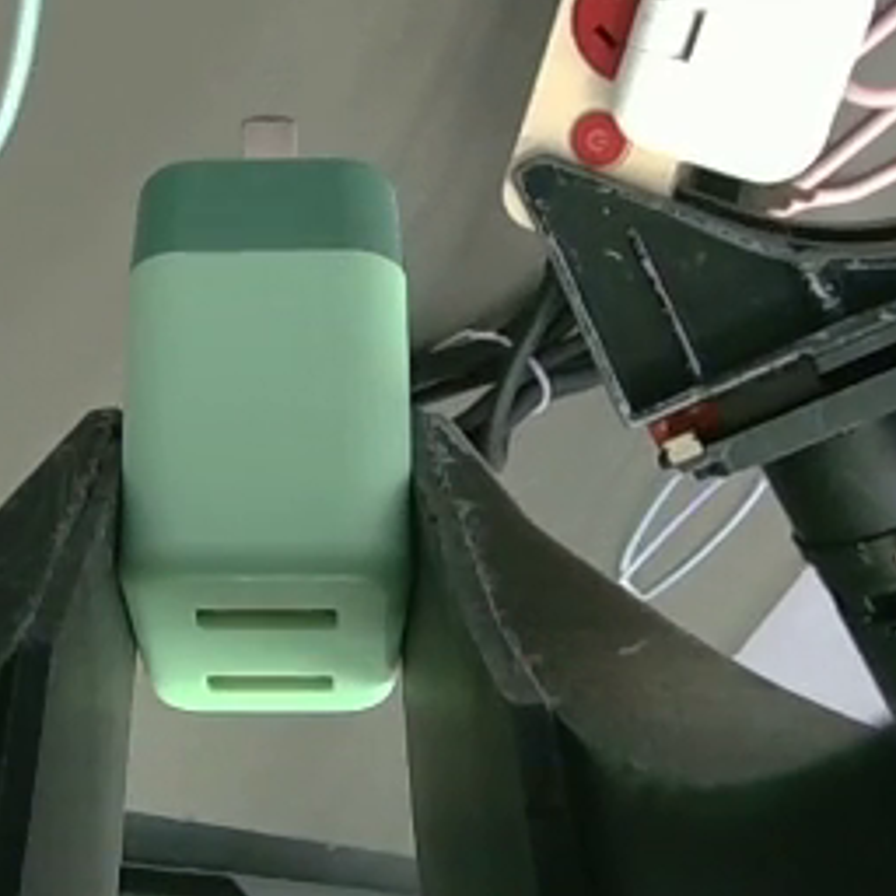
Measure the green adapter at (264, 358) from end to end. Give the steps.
Actual size ~ 5.3 cm
Edges: (264, 159), (264, 712)
Size in pixels = 712 - 159 = 553 px
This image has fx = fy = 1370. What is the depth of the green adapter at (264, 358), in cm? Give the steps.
Depth = focal length * actual size / size in pixels = 1370 * 5.3 / 553 = 13.1 cm
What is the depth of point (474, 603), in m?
0.091
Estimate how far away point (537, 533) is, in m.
0.105
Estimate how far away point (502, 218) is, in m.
0.492
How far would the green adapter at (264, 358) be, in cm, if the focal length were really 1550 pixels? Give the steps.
Depth = focal length * actual size / size in pixels = 1550 * 5.3 / 553 = 14.9 cm
